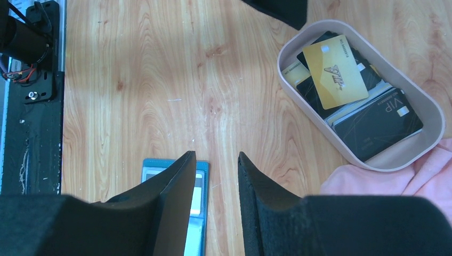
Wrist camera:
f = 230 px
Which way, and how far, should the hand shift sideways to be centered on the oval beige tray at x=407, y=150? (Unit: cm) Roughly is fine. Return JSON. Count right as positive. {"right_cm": 22}
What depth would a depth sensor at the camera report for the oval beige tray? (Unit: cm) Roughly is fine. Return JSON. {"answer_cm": 26}
